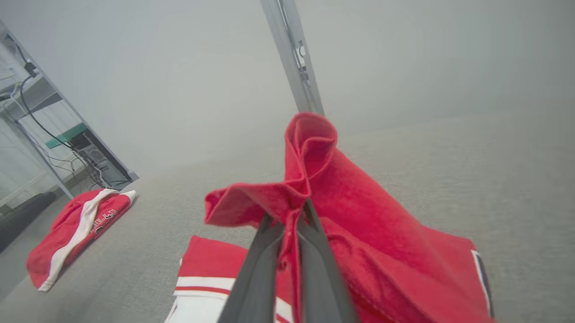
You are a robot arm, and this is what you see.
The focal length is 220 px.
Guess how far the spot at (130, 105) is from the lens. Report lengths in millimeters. 847 millimeters.
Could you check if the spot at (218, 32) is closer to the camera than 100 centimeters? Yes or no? Yes.
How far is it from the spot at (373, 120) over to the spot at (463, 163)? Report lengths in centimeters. 42.2 centimeters.
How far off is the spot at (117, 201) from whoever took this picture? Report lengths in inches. 17.1 inches.
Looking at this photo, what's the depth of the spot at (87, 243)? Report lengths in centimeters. 38.4 centimeters.
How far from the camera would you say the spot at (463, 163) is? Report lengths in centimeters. 23.7 centimeters.
